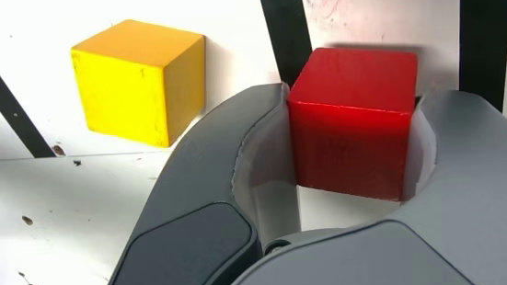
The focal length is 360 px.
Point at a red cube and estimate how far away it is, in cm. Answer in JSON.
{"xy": [355, 119], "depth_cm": 11.0}
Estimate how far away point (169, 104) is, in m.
0.150
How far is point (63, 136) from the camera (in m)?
0.229
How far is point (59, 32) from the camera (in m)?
0.186
